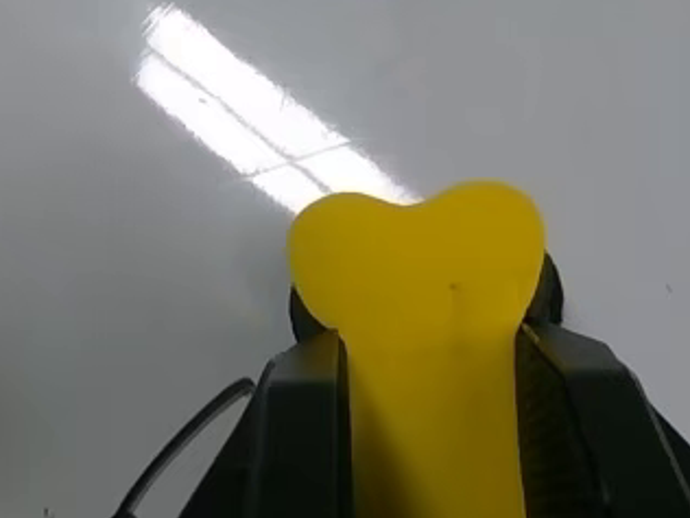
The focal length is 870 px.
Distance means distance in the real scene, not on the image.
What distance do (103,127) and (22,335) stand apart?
3.5cm

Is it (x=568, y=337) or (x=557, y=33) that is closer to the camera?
(x=568, y=337)

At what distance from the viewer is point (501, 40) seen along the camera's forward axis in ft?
0.44

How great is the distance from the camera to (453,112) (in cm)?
13.2

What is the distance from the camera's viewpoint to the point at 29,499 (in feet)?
0.41

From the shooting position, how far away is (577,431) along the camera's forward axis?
7.1cm

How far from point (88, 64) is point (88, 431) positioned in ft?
0.19

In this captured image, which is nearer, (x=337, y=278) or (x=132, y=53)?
(x=337, y=278)

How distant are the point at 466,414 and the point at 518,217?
24 millimetres

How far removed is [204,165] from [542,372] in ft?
0.23

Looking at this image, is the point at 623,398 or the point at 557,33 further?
the point at 557,33

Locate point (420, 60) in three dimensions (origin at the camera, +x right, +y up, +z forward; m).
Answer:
(0.012, 0.031, 0.135)

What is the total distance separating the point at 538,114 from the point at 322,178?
0.112 feet

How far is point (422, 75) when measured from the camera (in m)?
0.13

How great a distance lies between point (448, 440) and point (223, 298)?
4.7cm

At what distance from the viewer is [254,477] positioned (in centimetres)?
7.0

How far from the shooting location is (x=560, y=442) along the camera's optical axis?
0.08 metres

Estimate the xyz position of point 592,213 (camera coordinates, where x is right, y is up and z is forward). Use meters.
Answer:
(0.036, 0.007, 0.126)

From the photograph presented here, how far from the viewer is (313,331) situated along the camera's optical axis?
0.10 meters

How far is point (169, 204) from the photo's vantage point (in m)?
0.13

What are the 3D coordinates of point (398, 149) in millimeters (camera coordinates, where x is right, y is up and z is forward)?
(8, 17, 132)
